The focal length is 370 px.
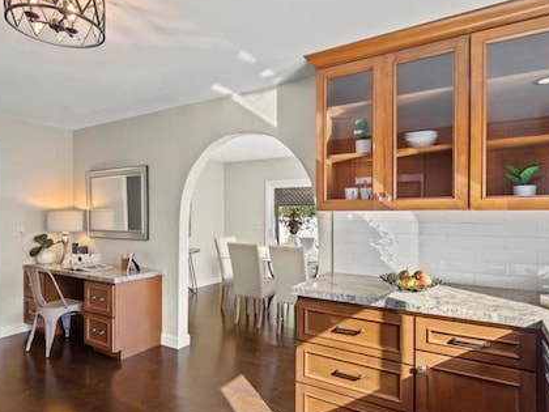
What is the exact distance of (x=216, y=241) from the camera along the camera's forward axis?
5704 millimetres

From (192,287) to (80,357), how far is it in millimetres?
3127

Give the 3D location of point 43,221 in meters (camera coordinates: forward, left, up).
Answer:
(4.37, 2.73, -0.19)

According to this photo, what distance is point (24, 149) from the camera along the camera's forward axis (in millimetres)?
4220

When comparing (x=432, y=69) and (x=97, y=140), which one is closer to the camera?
(x=432, y=69)

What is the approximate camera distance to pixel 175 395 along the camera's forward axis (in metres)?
2.68

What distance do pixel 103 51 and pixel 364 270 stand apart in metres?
2.24

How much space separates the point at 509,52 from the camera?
1.89m

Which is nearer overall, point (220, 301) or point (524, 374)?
point (524, 374)

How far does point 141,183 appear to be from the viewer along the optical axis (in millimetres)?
3928

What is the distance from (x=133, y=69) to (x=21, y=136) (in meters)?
2.35

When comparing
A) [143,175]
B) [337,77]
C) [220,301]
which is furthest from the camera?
[220,301]

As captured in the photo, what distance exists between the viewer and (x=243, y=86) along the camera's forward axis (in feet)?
10.1

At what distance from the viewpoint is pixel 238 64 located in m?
2.64

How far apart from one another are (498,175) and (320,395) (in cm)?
151

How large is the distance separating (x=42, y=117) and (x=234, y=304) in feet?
10.6

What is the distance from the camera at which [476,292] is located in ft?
6.55

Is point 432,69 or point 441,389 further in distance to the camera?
point 432,69

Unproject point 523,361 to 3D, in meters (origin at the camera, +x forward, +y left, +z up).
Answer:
(1.53, -1.04, -0.65)

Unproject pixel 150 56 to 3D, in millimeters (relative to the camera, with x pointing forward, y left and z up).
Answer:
(2514, 828, 993)

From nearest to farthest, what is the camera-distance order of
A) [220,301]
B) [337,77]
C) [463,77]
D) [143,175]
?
1. [463,77]
2. [337,77]
3. [143,175]
4. [220,301]

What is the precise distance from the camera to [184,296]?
3.72 metres

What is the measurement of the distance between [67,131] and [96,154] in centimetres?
60
